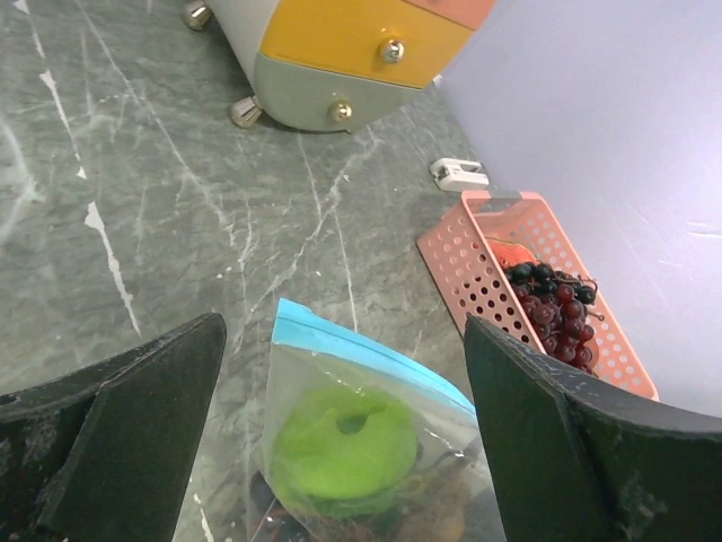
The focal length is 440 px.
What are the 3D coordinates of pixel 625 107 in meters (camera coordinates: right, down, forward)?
(0.381, -0.238, 0.626)

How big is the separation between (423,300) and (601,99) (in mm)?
442

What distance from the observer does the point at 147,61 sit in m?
0.39

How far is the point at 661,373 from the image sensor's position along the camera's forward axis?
0.64m

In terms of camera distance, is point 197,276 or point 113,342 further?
point 197,276

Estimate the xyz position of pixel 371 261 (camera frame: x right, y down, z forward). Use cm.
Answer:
(1.2, -1.3, 44.9)

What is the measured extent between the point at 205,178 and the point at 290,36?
0.13 metres

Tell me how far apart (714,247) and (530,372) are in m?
0.65

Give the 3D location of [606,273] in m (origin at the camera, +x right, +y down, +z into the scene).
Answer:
(0.379, 0.000, 0.674)

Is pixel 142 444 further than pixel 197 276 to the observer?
No

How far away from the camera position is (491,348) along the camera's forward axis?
11.7 centimetres

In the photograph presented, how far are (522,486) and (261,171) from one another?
37.1 centimetres

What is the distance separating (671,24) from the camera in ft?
1.89

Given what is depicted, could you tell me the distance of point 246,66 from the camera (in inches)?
14.37

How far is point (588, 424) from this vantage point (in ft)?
0.23

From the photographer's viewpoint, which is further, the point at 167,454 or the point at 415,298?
the point at 415,298

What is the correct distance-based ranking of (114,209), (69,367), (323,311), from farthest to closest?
(323,311), (114,209), (69,367)

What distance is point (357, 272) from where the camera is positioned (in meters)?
0.43

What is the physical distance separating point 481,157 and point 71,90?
638 mm

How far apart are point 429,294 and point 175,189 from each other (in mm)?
274

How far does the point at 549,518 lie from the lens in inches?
3.26

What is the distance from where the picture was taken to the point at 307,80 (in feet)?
1.25

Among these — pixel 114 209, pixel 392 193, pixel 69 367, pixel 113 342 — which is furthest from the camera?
pixel 392 193
